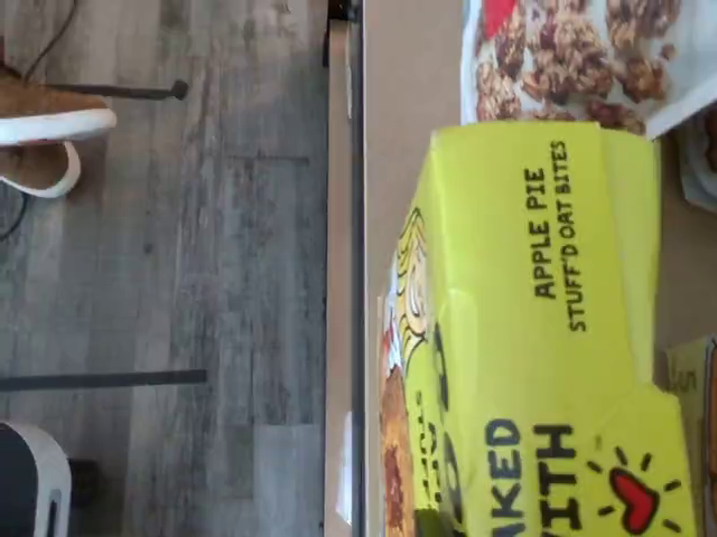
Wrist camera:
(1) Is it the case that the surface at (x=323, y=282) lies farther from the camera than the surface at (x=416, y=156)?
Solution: Yes.
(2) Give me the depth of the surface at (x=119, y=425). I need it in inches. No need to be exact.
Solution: 38 inches.
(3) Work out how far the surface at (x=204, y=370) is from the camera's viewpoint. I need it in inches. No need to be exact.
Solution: 39 inches.
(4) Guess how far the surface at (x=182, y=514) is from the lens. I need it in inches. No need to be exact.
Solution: 37 inches.
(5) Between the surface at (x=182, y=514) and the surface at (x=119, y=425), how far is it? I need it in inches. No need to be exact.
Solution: 6 inches.
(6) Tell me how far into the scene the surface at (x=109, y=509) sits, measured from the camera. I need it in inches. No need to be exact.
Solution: 37 inches.
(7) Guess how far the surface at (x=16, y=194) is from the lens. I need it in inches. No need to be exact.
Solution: 41 inches.
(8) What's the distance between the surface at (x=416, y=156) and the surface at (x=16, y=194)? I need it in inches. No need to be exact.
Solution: 37 inches.
